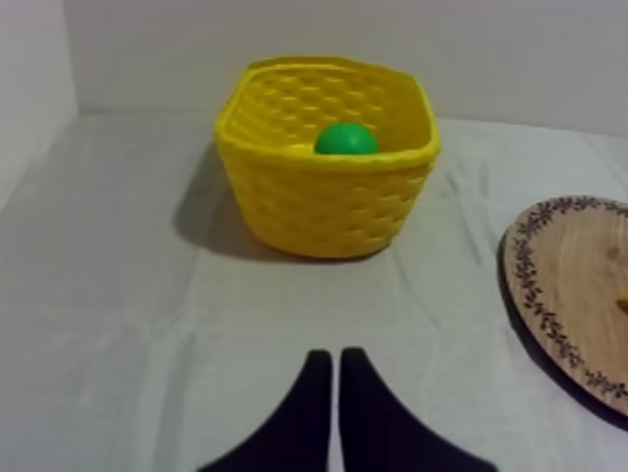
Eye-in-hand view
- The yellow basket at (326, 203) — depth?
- The distance between the lens and the yellow basket at (326, 203) is 38.0 centimeters.
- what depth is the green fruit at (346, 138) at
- The green fruit at (346, 138) appears at a camera distance of 47.6 centimeters.
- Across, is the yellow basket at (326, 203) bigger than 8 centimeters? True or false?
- True
